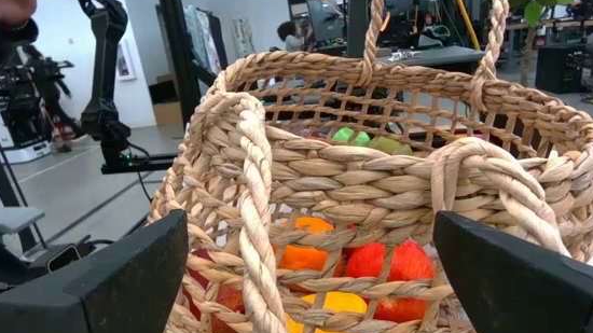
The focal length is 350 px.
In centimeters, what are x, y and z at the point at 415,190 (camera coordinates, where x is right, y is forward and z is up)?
(4.5, 13.4, -0.9)

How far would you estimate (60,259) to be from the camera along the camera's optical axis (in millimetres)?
416

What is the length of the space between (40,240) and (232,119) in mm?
2769

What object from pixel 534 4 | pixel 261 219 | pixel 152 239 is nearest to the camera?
pixel 152 239

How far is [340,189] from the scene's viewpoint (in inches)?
5.74

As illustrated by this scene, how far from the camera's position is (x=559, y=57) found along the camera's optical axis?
4741mm

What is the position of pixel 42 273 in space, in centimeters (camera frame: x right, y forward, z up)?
(-29.7, 39.7, -12.5)

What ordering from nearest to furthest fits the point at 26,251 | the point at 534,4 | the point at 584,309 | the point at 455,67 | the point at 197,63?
the point at 584,309 → the point at 534,4 → the point at 197,63 → the point at 455,67 → the point at 26,251

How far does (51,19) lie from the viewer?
4.361 m

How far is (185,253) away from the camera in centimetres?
10.2

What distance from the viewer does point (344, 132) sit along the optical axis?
16.24 inches

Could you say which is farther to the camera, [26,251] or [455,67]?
[26,251]

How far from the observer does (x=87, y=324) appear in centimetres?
5.9

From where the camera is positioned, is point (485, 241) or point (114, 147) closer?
point (485, 241)

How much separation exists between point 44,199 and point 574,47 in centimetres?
635.6

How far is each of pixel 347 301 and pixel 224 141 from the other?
9.6cm

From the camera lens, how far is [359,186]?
0.468ft

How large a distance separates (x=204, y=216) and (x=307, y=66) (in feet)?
0.773

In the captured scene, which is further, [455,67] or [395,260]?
[455,67]

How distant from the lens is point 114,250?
0.248 feet

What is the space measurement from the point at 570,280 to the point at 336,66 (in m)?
0.336

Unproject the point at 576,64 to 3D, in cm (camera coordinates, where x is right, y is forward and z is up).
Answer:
(368.3, 468.4, 135.1)

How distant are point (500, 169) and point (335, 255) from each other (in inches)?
2.82
